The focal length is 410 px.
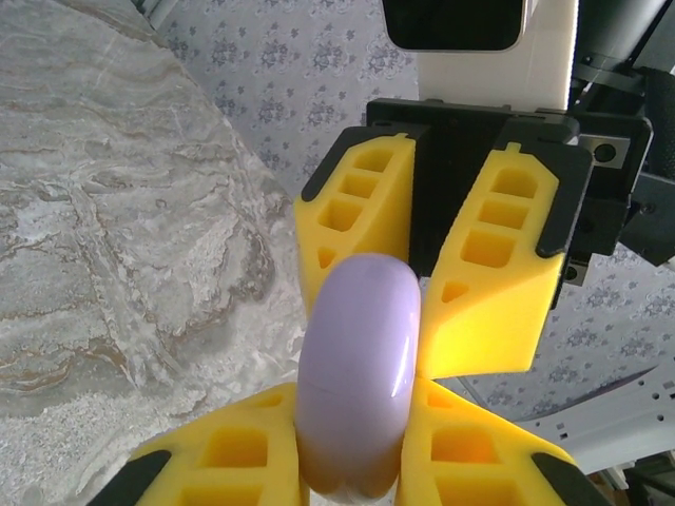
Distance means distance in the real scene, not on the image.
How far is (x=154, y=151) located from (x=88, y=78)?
0.10m

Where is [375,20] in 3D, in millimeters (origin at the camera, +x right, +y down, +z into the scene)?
(58, -330, 582)

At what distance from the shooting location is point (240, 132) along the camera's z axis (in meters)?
0.71

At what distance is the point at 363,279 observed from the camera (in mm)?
72

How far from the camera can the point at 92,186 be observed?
387mm

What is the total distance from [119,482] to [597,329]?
770 mm

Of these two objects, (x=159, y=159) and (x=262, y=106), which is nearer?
(x=159, y=159)

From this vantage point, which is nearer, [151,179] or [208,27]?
[151,179]

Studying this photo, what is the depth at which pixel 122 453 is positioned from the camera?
0.29m

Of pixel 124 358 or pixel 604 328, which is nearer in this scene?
pixel 124 358

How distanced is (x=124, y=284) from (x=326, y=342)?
34.8 cm

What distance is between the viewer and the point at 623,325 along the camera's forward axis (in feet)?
2.15

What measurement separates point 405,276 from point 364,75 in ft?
1.98

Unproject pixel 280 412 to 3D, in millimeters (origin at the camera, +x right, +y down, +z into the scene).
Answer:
(-10, 28, 73)

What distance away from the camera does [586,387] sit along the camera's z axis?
0.71 meters

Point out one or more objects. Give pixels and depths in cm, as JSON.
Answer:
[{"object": "lilac disc", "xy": [359, 369], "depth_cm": 6.3}]

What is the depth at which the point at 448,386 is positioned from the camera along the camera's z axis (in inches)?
29.29

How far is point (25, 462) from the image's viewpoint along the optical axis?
252 millimetres
